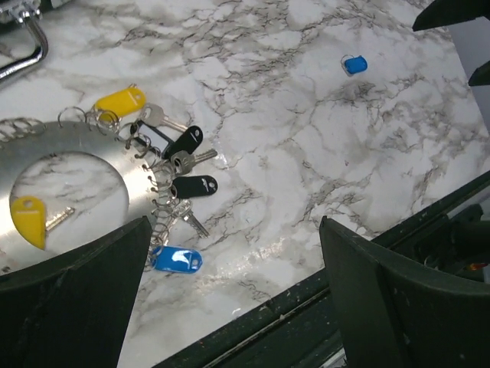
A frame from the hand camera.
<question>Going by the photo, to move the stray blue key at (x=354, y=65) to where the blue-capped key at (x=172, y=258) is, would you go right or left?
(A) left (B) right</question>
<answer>A</answer>
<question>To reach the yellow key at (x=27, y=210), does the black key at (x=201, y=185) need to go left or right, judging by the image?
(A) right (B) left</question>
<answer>B</answer>
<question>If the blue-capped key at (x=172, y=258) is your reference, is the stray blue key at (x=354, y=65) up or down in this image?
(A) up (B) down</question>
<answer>A</answer>
